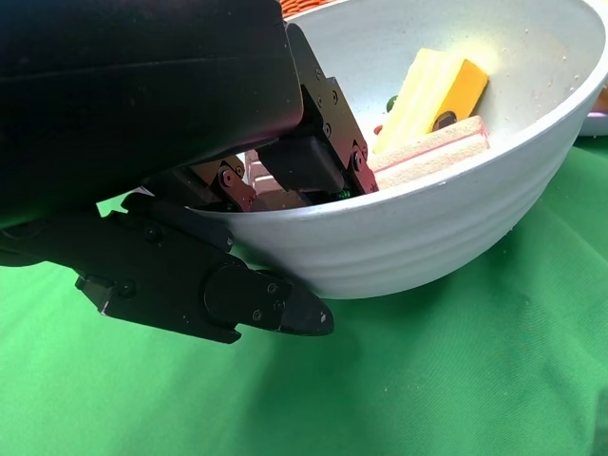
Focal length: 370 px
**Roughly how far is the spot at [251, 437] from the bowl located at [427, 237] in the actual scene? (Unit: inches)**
Roughly 4.3in in a straight line.

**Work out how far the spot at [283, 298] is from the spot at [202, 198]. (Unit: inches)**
Around 1.7in, point to point.

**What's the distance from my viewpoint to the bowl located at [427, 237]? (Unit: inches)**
I'd say 4.5in.

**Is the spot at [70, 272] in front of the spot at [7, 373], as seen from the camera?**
no

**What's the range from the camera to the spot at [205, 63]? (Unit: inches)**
It's 2.7in away.

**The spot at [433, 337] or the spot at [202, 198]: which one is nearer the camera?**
The spot at [202, 198] is nearer the lens.

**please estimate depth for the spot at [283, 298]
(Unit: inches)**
Maybe 4.5in.

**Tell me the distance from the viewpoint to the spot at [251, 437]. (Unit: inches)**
It's roughly 5.9in from the lens.

